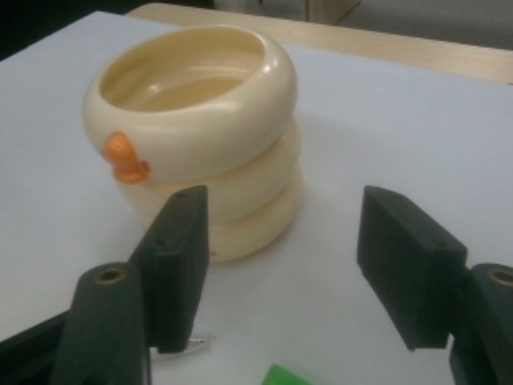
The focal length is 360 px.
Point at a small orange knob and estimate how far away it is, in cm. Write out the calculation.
Position in the image: (130, 171)
Edges: (107, 139), (139, 181)
Span in the image = sqrt((139 - 107)**2 + (181 - 139)**2) = 53 px
True span ~ 2.0 cm
Distance = focal length * true span / span in the image = 360 * 2.0 / 53 = 13.6 cm
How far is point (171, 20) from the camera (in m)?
0.518
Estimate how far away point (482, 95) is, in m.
0.274
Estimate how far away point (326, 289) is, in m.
0.185
